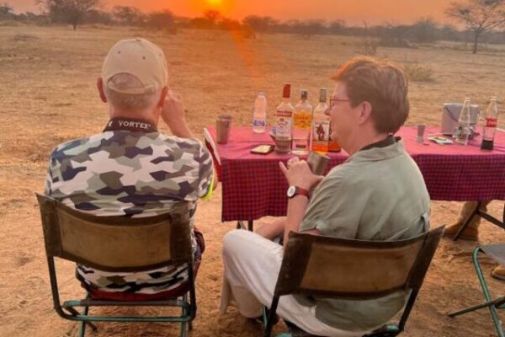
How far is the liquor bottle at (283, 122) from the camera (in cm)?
318.0
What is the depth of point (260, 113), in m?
3.71
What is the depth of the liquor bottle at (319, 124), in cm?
318.8
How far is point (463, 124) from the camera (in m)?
3.70
